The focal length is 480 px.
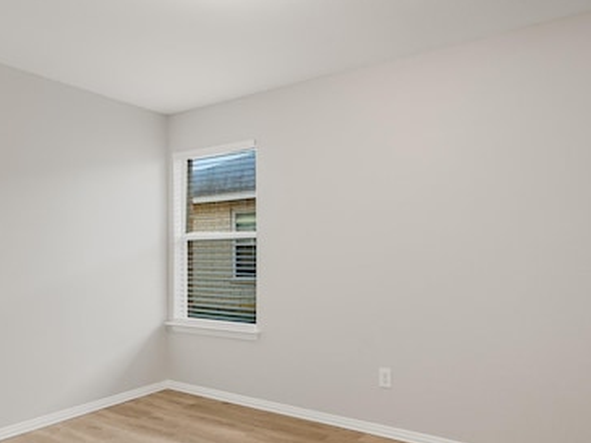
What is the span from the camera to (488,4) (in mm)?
2712

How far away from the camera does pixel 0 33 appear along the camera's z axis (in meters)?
2.86

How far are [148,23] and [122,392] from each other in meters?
2.91

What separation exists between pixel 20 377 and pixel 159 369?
4.35 ft

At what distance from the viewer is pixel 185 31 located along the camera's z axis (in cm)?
293

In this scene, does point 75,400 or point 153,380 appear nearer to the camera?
point 75,400

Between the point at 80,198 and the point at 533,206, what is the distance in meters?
3.20

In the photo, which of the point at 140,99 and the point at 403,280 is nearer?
the point at 403,280

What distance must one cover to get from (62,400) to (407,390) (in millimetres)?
2550

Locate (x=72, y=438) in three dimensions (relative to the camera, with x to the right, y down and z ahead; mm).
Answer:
(-1517, 1478, 3083)

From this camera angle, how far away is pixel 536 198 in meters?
2.85

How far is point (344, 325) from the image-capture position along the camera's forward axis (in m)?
3.47

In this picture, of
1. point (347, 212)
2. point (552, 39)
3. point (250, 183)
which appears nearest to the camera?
point (552, 39)

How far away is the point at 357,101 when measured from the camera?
353 centimetres

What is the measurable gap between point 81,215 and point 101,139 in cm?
67

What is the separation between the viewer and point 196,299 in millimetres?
4438

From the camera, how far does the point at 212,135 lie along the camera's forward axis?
14.1ft

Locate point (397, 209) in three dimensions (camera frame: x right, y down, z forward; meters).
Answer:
(0.68, -0.07, 3.31)

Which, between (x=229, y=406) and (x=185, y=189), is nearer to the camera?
(x=229, y=406)

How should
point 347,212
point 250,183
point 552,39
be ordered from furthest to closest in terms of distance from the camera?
1. point 250,183
2. point 347,212
3. point 552,39

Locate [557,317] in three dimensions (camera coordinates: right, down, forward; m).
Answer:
(1.45, 0.54, 2.74)

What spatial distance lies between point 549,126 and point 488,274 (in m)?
0.89

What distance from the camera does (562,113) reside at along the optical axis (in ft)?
9.24
